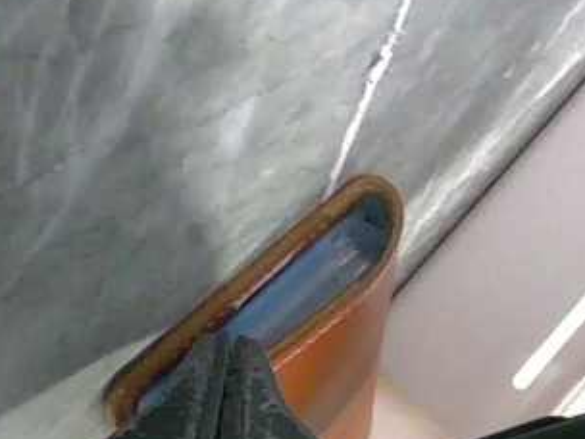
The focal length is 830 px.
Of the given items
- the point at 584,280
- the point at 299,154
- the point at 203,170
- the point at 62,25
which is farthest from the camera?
the point at 584,280

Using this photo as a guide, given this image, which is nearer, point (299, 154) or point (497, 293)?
point (299, 154)

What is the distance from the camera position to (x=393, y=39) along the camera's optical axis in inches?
5.72

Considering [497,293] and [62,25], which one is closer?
[62,25]

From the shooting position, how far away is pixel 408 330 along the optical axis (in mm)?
262

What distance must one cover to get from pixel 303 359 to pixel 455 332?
4.12 inches

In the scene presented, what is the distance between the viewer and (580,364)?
243 millimetres

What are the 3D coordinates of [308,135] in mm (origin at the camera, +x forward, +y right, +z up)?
(145, 3, 14)

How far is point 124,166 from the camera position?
0.108 meters

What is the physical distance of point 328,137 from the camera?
0.496ft

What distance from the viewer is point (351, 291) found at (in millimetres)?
169

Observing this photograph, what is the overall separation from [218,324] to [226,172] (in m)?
0.039

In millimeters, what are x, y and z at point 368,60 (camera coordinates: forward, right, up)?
(144, 13, 27)

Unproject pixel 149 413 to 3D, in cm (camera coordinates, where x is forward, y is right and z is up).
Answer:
(10.2, -1.8, -2.4)

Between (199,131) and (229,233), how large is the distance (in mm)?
32

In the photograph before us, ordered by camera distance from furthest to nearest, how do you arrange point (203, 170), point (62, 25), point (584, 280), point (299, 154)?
point (584, 280)
point (299, 154)
point (203, 170)
point (62, 25)

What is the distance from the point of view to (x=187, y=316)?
154mm

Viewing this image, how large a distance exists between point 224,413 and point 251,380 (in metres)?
0.013

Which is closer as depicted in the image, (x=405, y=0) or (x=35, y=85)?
(x=35, y=85)

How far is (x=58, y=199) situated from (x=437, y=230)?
6.77 inches

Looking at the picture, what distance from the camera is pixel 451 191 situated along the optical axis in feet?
0.791

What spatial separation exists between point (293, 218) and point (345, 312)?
0.022m

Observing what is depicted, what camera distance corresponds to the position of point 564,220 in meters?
0.260
